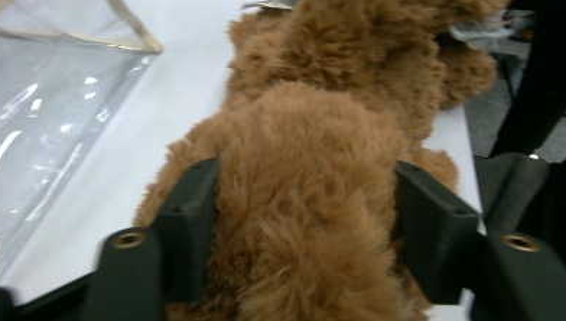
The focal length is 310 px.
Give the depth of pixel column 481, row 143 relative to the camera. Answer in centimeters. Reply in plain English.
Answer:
It's about 108.2 centimeters away.
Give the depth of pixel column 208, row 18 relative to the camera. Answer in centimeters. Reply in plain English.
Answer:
It's about 34.2 centimeters away.
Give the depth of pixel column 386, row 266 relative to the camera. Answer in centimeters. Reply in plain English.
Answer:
It's about 8.2 centimeters away.
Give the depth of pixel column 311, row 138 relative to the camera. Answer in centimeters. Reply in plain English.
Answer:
It's about 10.3 centimeters away.
